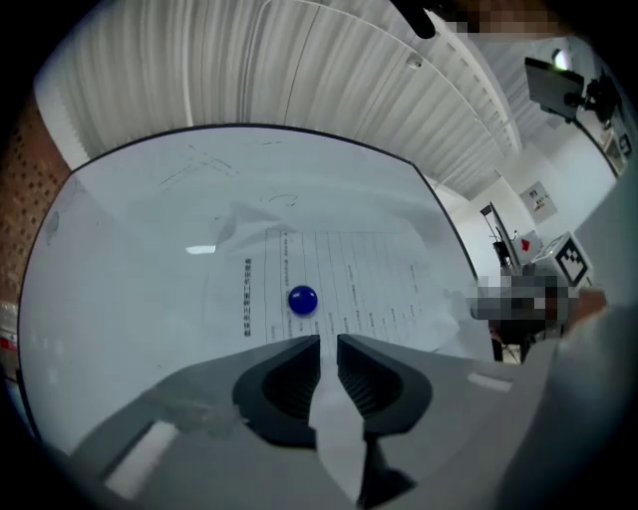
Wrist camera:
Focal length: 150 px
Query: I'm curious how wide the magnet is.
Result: 1.3 inches.
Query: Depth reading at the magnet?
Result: 6.0 inches.
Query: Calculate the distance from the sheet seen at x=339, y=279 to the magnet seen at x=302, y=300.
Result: 2.1 inches.
